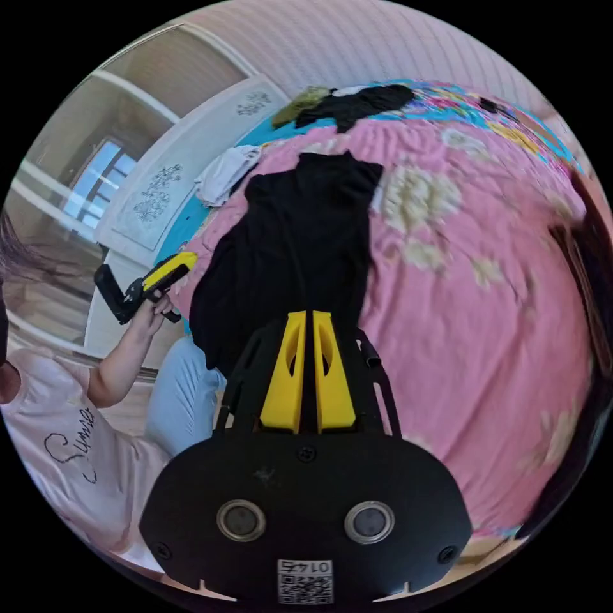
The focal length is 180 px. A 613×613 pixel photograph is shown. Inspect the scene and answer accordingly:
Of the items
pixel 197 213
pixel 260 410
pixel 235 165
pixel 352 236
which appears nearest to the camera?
pixel 260 410

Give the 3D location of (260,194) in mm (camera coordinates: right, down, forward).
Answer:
(-128, -313, 406)

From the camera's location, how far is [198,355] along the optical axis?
0.444m

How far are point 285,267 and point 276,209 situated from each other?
16.7 centimetres

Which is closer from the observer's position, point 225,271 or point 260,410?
point 260,410

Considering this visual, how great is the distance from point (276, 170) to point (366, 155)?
11.61 inches

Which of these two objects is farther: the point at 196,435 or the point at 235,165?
the point at 235,165

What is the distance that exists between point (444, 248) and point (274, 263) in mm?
268

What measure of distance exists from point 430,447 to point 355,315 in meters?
0.188

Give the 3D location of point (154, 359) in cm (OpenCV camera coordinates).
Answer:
(-136.4, 41.7, 120.6)

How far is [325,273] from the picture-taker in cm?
26.0

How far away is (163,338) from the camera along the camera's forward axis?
124.1cm

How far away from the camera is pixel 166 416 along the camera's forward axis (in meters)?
0.325

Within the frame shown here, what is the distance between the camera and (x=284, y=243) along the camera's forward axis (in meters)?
0.307

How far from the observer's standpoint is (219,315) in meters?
0.348

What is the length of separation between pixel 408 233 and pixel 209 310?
16.39 inches

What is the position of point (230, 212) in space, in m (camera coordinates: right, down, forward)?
(-0.254, -0.327, 0.504)

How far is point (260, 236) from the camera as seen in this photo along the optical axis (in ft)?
1.129

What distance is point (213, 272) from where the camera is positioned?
15.62 inches

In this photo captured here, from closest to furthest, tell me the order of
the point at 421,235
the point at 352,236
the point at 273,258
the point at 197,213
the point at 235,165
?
1. the point at 421,235
2. the point at 352,236
3. the point at 273,258
4. the point at 235,165
5. the point at 197,213

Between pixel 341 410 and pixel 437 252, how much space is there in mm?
238

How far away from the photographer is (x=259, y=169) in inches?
20.27

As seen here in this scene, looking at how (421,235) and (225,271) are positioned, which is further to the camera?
(225,271)
